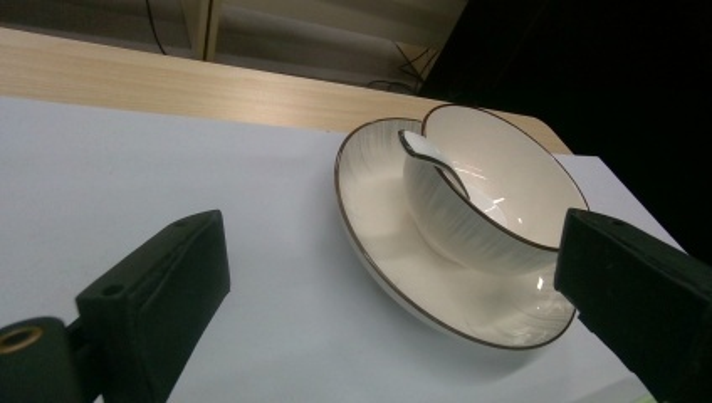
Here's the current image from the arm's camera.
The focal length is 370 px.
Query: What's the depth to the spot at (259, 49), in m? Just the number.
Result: 1.625
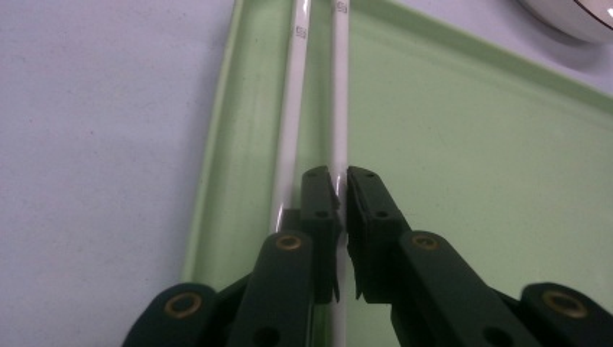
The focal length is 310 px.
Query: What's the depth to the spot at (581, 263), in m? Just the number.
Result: 0.167
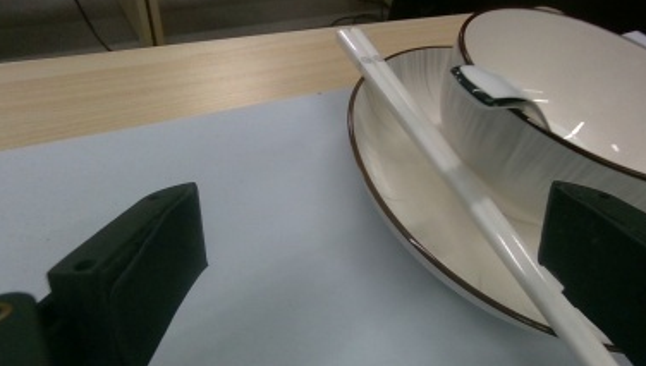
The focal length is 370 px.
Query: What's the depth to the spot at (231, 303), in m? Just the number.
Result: 0.139
